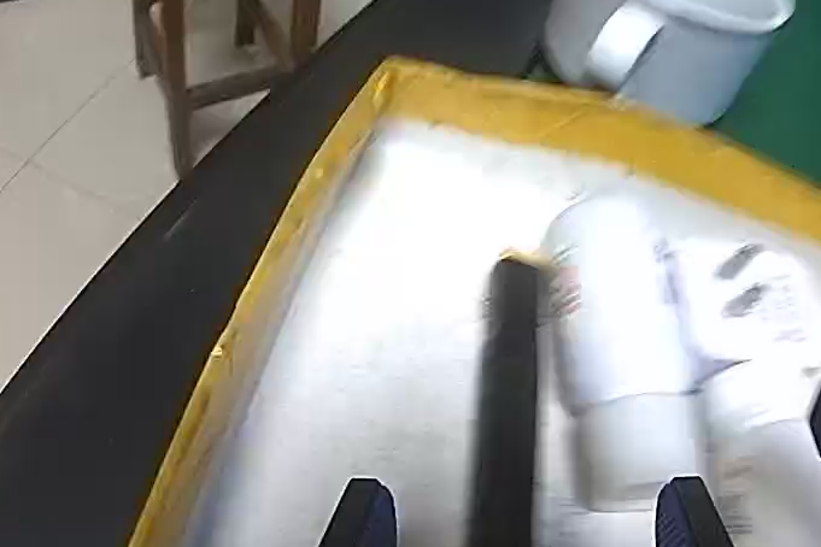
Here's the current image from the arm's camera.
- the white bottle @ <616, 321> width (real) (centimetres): 3
